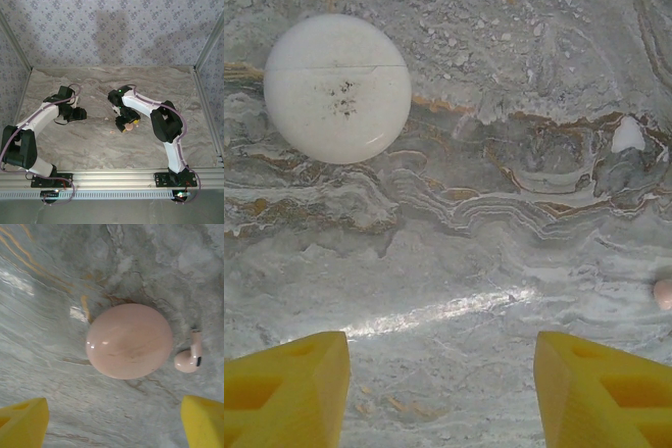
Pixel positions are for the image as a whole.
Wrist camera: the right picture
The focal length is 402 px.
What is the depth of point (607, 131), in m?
0.195
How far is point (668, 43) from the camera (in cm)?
19.7
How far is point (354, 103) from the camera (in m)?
0.132
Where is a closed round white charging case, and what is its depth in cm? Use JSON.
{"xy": [337, 87], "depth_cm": 12.9}
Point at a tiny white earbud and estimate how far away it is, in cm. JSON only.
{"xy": [667, 293], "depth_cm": 21.8}
